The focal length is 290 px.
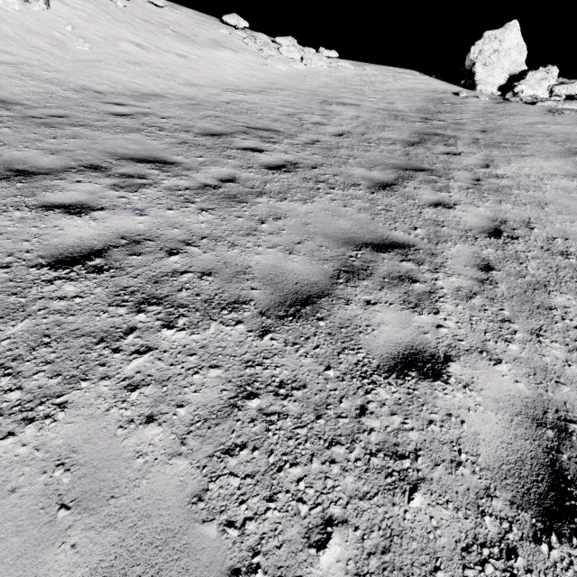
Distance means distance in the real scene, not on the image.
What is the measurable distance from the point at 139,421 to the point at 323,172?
5.54 meters

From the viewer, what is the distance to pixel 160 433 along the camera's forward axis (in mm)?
1709

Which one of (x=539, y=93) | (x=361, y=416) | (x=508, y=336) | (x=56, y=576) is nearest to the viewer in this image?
(x=56, y=576)

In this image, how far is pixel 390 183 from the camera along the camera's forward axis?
5.95 m

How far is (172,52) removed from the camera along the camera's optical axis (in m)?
12.5

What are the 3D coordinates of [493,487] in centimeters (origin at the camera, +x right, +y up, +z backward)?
(124, -120, -175)

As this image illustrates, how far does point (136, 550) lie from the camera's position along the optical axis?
51.9 inches

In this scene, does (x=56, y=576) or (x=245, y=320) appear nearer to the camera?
(x=56, y=576)

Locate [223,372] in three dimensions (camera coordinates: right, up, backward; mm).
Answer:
(-470, -606, -2074)

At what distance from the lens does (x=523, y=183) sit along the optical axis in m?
6.91

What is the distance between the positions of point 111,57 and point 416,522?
48.6ft

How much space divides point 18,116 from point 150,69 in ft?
23.2

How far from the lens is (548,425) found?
2129 millimetres

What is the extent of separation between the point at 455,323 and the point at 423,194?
3730 millimetres

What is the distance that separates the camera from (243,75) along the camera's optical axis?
13.3 meters

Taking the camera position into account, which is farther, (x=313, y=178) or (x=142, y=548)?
(x=313, y=178)

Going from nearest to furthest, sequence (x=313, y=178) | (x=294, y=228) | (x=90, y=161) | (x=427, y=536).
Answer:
1. (x=427, y=536)
2. (x=294, y=228)
3. (x=90, y=161)
4. (x=313, y=178)

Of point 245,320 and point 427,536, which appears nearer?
point 427,536

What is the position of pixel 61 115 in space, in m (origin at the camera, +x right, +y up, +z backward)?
(-4.67, 3.56, -5.95)

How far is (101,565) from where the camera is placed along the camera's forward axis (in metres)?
1.26

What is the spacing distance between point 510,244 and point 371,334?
351 cm

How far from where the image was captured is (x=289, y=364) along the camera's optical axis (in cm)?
221

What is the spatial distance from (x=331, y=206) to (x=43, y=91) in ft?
25.6
